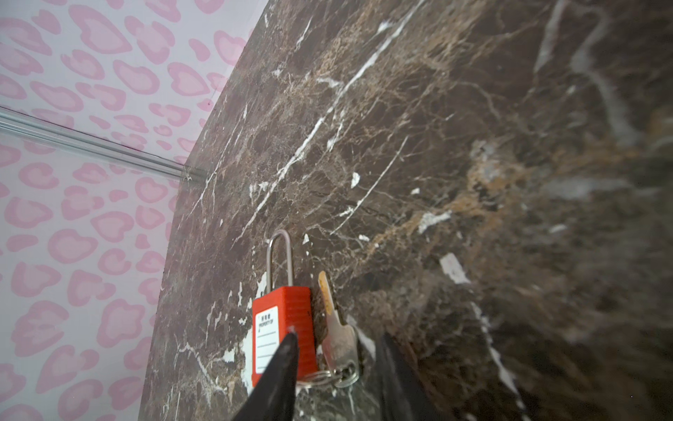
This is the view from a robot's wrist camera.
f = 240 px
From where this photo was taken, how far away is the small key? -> About 4.6 inches from the camera.
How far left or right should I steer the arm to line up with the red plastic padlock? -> 1.1 inches left or so.
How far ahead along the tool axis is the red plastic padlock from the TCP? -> Around 1.2 inches forward.
